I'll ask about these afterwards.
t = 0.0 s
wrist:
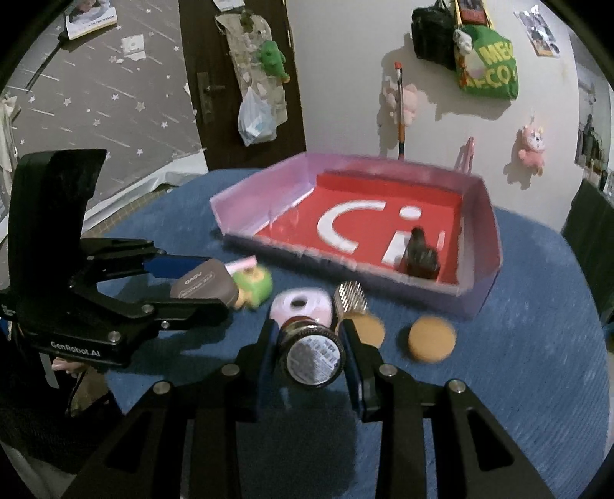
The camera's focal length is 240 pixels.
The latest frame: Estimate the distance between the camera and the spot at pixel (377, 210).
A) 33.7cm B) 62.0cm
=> A) 33.7cm
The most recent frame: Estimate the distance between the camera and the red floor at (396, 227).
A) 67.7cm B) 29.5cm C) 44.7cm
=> B) 29.5cm
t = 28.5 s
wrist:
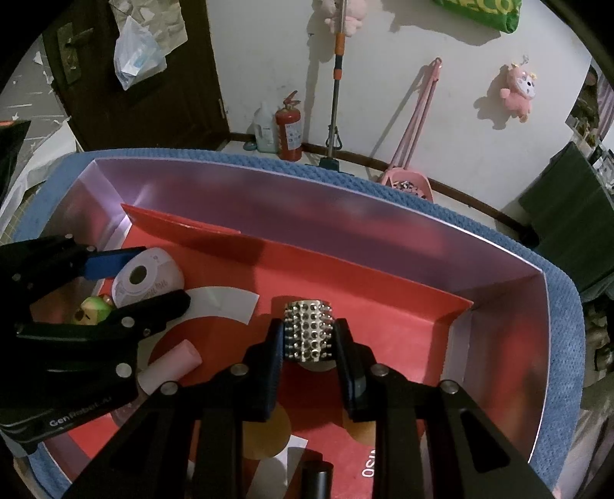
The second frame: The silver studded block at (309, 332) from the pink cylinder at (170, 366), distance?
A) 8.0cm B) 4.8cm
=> A) 8.0cm
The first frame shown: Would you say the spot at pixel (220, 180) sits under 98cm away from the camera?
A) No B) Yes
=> B) Yes
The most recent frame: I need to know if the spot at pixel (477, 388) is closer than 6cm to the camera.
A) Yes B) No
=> B) No
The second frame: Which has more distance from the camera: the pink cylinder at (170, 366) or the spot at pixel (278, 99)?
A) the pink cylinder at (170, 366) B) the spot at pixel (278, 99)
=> B) the spot at pixel (278, 99)
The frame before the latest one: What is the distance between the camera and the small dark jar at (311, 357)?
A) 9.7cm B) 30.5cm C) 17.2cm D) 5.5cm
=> A) 9.7cm
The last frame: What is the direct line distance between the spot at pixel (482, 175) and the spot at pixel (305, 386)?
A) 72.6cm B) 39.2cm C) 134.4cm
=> C) 134.4cm
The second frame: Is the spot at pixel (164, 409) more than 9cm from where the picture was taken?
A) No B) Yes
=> A) No
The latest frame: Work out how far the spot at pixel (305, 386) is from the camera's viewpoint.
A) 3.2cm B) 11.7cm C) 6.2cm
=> B) 11.7cm
